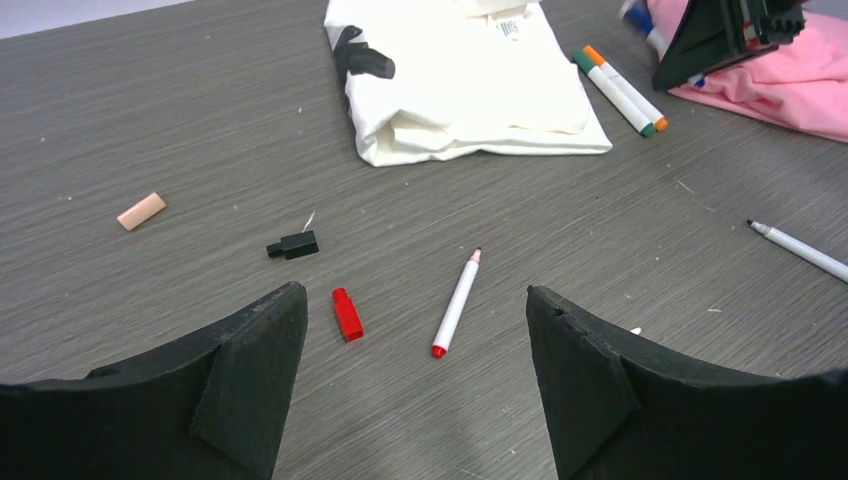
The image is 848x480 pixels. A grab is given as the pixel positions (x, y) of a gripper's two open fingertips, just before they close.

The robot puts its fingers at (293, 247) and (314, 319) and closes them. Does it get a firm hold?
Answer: No

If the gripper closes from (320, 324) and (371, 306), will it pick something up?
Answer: Yes

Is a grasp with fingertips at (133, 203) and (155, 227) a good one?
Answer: Yes

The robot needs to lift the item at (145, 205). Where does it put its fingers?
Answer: [[134, 199], [164, 225]]

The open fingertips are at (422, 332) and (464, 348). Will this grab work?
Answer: Yes

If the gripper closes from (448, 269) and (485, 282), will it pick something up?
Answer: Yes

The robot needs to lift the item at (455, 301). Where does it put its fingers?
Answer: [[438, 266], [495, 288]]

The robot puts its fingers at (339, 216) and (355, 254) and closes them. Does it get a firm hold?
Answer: No

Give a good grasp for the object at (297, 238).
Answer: [[288, 229], [298, 270]]

